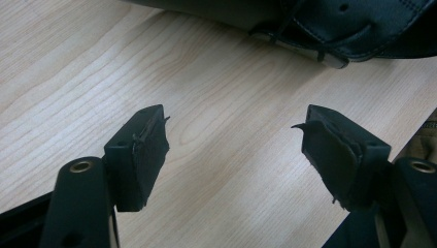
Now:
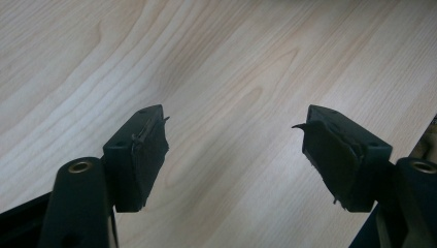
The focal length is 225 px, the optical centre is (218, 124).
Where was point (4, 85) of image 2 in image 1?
[44, 43]
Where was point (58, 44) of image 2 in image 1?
[92, 11]
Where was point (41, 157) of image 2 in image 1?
[71, 108]
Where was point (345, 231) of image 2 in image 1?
hidden
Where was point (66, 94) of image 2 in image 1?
[96, 55]
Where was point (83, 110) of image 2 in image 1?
[111, 69]
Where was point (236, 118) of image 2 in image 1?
[249, 87]
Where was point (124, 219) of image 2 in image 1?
hidden
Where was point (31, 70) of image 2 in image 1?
[68, 32]
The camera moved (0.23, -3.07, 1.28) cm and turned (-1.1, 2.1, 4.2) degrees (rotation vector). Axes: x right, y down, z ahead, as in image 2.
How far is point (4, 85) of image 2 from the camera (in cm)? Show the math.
In image 1: (44, 43)
Lens distortion: small
Without the rotation = (44, 43) rotated by (1.1, -2.1, -4.2) degrees = (23, 49)
Shift in y = 49 - 85 = -36 px
Pixels from centre = 49 - 124 = -75 px
Depth = (focal length * move down - pixels from centre * move ahead) / shift = (225 * (-3.07) - (-75) * 1.28) / (-36) = (-690.75 - (-96)) / (-36) = -594.75 / (-36) = 16.5 cm
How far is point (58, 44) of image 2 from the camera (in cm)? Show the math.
In image 1: (92, 11)
Lens distortion: small
Without the rotation = (92, 11) rotated by (1.1, -2.1, -4.2) degrees = (71, 13)
Shift in y = 13 - 44 = -31 px
Pixels from centre = 13 - 124 = -111 px
Depth = (focal length * move down - pixels from centre * move ahead) / shift = (225 * (-3.07) - (-111) * 1.28) / (-31) = (-690.75 - (-142.08)) / (-31) = -548.67 / (-31) = 17.7 cm
